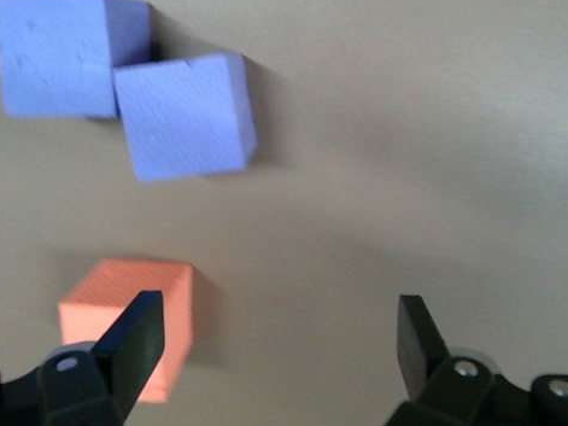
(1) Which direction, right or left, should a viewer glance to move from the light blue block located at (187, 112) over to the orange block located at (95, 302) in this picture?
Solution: Left.
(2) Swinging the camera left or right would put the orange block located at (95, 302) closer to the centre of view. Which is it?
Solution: Left.
